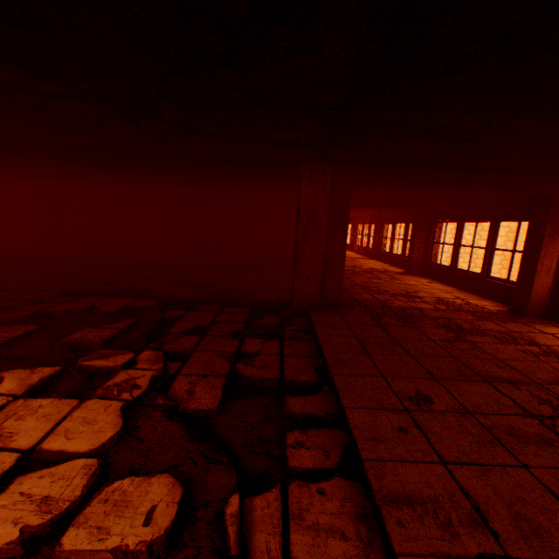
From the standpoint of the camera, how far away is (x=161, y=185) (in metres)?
9.41

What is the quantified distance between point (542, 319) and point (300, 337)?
498 centimetres

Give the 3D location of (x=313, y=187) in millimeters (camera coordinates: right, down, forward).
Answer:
(613, -1679, 5094)

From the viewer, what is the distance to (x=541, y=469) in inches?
73.9

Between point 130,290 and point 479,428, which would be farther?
point 130,290

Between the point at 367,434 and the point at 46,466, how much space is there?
7.10ft

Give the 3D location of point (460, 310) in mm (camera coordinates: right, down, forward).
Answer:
(3741, 640, 5770)

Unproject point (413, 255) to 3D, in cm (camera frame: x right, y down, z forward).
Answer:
(496, -89, 1034)

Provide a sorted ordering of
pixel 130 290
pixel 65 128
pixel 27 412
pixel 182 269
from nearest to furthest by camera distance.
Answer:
pixel 27 412 → pixel 65 128 → pixel 130 290 → pixel 182 269

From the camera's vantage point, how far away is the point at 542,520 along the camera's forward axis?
154cm

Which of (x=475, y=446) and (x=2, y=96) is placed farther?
(x=2, y=96)

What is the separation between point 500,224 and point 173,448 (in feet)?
165

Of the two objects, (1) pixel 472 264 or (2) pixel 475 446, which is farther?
(1) pixel 472 264

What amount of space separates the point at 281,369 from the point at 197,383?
37.9 inches

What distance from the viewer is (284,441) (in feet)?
7.18

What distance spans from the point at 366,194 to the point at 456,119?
247 inches

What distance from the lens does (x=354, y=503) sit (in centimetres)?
165

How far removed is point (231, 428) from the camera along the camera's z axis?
2.32m

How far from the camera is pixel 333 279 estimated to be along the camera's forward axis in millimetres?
5414

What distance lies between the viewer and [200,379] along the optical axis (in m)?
2.87

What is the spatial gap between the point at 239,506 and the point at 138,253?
1029 cm

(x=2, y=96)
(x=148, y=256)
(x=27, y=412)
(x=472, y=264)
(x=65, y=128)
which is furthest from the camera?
(x=472, y=264)

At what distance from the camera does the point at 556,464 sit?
6.33 ft
